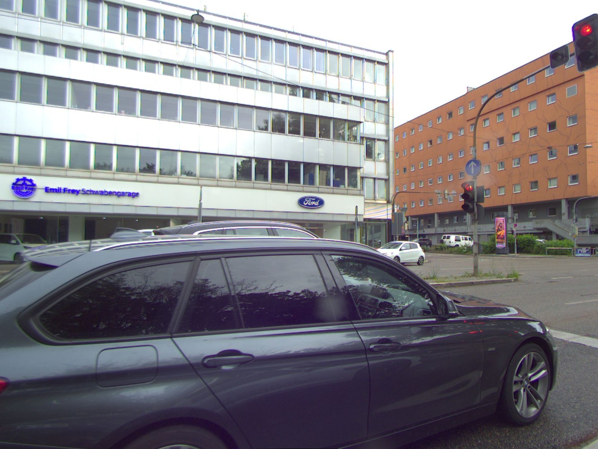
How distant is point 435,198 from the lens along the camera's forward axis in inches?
2934

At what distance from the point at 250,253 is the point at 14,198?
24.4 m

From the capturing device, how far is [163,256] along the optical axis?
2177 millimetres

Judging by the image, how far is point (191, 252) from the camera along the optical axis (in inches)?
74.6

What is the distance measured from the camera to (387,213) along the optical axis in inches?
1327

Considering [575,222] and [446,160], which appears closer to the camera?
[575,222]

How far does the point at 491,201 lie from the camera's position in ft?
204

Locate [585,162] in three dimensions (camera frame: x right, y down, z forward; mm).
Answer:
(38384, -7950, 49128)

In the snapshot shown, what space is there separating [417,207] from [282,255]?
81793mm

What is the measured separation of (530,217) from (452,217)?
2247 cm

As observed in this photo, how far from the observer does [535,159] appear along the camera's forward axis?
5505 centimetres

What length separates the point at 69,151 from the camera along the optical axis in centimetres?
2455

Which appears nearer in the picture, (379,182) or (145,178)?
(145,178)

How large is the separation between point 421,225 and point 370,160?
48151 mm

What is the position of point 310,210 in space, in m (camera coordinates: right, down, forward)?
(0.87, -1.00, 27.35)

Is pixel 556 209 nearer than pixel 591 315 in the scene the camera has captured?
No

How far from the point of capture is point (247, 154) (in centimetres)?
2589

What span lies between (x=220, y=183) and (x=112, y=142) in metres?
6.89

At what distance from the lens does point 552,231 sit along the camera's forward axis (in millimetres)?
50575

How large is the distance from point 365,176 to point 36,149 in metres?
25.6

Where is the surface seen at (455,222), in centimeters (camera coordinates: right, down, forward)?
(2947, -29, 6921)

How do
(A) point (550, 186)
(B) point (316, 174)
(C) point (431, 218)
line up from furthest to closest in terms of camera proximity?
1. (C) point (431, 218)
2. (A) point (550, 186)
3. (B) point (316, 174)

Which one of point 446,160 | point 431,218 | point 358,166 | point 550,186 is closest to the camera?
point 358,166
